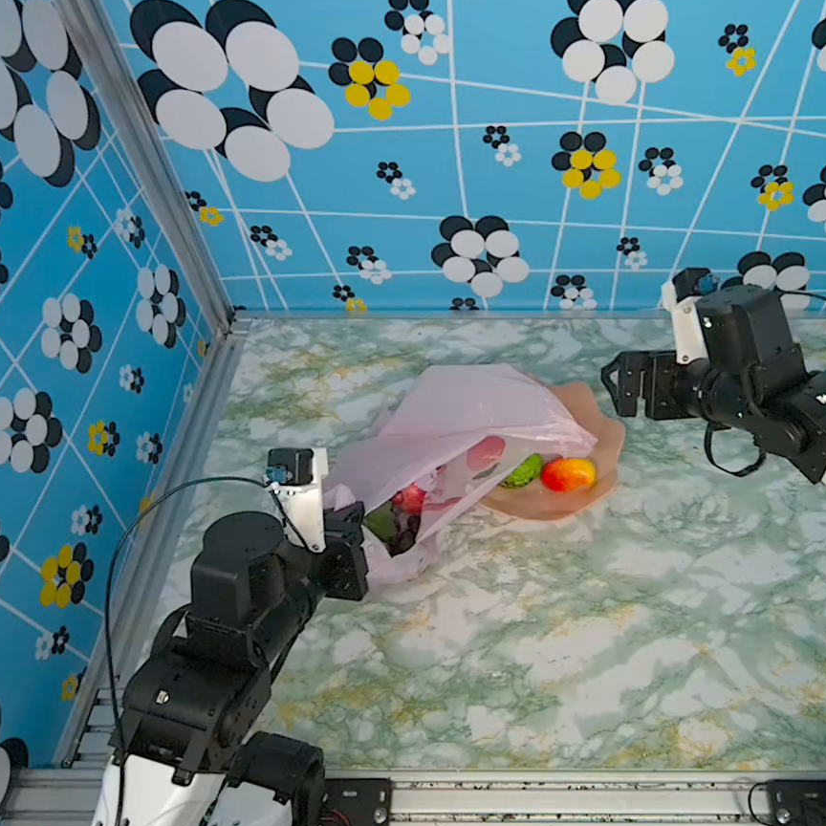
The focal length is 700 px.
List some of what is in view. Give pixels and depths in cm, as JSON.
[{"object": "green custard apple", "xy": [529, 468], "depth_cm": 96.4}]
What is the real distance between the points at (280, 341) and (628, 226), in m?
0.61
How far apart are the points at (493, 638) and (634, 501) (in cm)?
27.6
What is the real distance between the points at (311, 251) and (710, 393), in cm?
78.1
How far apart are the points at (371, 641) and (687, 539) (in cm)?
43.9
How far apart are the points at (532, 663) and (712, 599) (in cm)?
24.7
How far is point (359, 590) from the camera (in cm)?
63.1
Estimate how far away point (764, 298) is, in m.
0.57
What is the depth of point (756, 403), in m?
0.57
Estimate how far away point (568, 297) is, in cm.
124.9
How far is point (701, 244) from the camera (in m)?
1.16
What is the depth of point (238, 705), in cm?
48.9
